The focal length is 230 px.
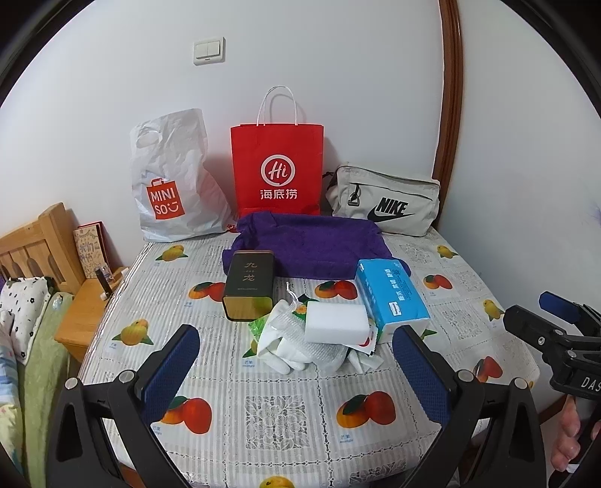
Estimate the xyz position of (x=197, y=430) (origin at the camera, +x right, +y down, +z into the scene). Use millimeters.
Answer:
(-128, 217, 216)

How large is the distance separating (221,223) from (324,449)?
541 millimetres

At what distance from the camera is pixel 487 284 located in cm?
57.0

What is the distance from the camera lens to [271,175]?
552mm

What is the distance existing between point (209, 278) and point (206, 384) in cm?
23.3

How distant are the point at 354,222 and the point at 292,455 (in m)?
0.552

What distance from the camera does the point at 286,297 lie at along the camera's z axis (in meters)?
0.422

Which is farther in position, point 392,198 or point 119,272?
point 119,272

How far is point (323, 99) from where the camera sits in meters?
0.555

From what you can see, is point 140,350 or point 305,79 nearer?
point 140,350

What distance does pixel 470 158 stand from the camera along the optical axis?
569 millimetres

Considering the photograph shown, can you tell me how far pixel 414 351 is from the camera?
0.085 m

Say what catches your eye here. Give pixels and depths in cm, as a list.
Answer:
- table (286, 417): 24.6 cm

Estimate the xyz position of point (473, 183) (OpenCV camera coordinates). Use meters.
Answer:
(0.605, -0.267, 0.583)

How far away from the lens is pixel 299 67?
48.4cm

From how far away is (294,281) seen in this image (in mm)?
456

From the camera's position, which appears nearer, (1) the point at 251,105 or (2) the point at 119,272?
(1) the point at 251,105

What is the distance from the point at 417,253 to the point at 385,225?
0.411ft
